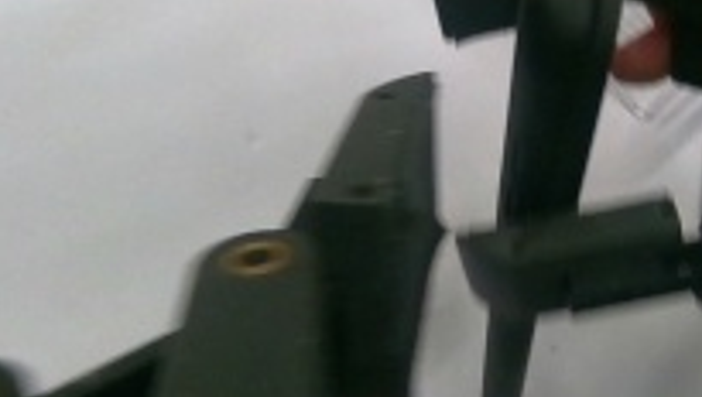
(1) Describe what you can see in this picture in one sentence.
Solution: A blurry close-up shows dark gripper parts, one with a brass-coloured ring set into it, against a pale background, with a bit of something reddish at the top right.
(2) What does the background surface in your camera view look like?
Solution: A plain, whitish-grey surface
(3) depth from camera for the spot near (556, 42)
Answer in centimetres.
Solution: 12.7
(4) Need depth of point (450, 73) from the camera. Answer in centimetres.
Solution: 32.9
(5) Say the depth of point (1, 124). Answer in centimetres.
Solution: 27.5
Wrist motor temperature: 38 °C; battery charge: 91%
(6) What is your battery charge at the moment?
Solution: 91%
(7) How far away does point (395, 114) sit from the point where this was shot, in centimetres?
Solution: 11.0
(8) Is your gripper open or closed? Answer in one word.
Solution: Open
